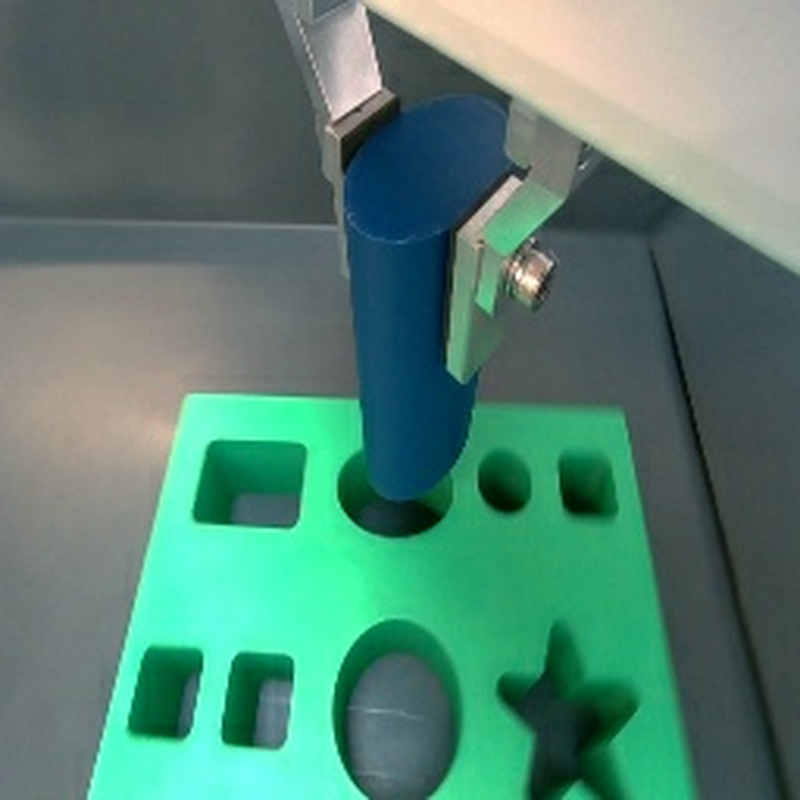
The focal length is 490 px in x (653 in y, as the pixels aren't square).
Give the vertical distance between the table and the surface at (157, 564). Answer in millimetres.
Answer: 47
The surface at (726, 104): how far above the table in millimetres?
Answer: 225
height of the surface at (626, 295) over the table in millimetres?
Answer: 0
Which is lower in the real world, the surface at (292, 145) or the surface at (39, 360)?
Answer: surface at (39, 360)
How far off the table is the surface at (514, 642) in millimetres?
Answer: 48
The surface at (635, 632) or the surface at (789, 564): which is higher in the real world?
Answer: surface at (635, 632)
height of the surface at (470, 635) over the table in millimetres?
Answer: 48
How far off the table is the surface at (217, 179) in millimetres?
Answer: 28
